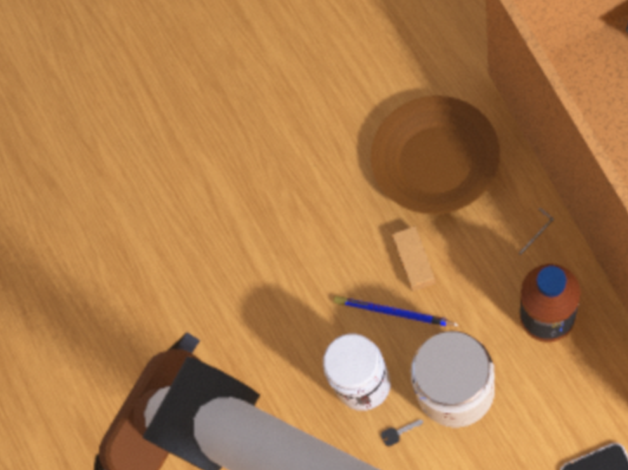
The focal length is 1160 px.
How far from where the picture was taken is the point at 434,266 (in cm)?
135.6

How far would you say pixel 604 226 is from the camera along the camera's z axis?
122.4cm

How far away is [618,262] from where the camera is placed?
1237 mm

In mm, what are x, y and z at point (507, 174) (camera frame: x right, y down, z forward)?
(232, -73, 1381)

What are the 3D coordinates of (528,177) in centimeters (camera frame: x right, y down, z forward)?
(25.6, -6.9, 137.6)

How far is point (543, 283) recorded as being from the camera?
1.189 metres

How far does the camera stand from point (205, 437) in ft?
2.675

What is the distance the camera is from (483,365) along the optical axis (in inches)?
47.16

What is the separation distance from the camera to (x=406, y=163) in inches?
55.20

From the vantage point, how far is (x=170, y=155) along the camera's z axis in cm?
146.0

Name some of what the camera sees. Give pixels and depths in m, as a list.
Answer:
- plate [434, 155]: 1.400 m
- pencil [392, 311]: 1.336 m
- box [413, 259]: 1.340 m
